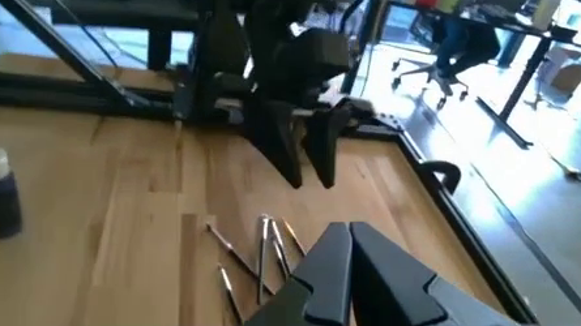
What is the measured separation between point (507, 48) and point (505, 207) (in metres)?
2.382

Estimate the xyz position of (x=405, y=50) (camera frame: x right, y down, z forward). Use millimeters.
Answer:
(1050, -1028, 3793)

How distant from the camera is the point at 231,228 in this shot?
550 millimetres

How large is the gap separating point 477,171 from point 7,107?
2.463m

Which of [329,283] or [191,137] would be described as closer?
[329,283]

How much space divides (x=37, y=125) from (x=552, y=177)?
2.930 m

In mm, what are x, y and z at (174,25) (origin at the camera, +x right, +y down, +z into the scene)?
(-262, -313, 974)

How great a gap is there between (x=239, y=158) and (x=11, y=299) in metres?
0.349

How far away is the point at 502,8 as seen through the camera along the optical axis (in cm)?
257.2

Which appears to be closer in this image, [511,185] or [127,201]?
[127,201]

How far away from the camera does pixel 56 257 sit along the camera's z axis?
46.3 cm

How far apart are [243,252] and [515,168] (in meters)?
2.629

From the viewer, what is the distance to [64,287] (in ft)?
1.433

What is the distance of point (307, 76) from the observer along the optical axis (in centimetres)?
40.2

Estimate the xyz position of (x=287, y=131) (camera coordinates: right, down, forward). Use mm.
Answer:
(-2, -29, 385)

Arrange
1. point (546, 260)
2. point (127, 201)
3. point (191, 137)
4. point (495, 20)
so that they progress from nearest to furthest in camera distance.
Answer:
point (127, 201)
point (191, 137)
point (546, 260)
point (495, 20)

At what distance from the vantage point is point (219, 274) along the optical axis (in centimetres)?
48.9

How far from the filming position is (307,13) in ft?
1.341

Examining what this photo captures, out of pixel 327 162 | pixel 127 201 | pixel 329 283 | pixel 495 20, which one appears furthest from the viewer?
pixel 495 20

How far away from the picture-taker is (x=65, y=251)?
0.472 metres

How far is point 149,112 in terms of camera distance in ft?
2.307

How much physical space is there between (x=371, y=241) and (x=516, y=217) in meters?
2.462

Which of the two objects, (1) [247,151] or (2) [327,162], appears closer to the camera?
(2) [327,162]
